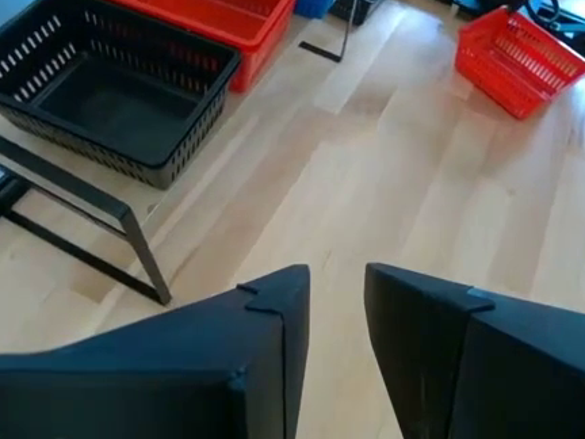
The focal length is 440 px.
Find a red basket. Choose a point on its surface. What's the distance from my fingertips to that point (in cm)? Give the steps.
Where the fingertips would meet: at (334, 292), depth ≈ 11.0 cm
Red basket: at (504, 39), depth ≈ 69.2 cm
Ahead = object depth - fingertip depth = 69.2 - 11.0 = 58.2 cm
Right of the fingertips ≈ 32.6 cm
Down from the fingertips ≈ -29.8 cm
Total distance = √(ahead² + right² + down²) = √(58.2² + 32.6² + (-29.8)²) = 73.1 cm
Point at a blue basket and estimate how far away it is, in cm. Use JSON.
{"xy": [314, 0], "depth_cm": 41.9}
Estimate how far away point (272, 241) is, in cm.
47.6
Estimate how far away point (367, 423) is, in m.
0.39
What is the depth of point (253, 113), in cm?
57.1
